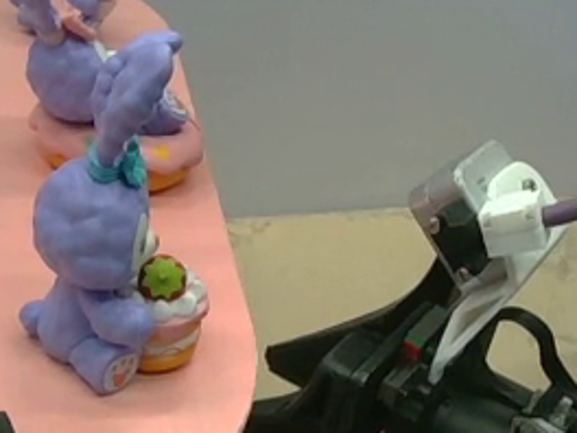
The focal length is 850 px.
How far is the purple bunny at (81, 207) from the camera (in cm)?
20.1
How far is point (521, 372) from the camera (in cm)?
82.7
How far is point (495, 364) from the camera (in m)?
0.83
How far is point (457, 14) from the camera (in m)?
0.90
